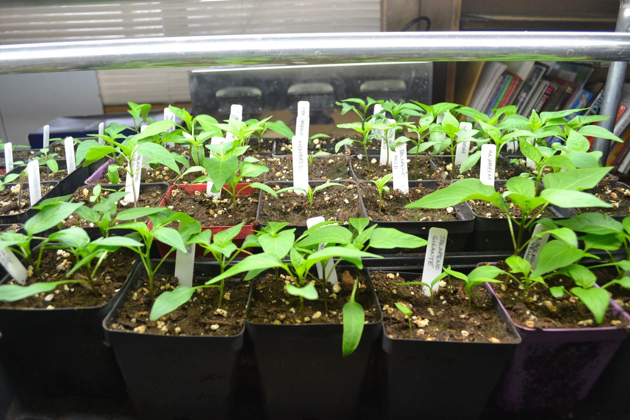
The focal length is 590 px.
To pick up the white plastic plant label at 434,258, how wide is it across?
1.5cm
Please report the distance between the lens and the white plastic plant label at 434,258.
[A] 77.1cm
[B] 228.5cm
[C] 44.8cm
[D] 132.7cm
[C] 44.8cm
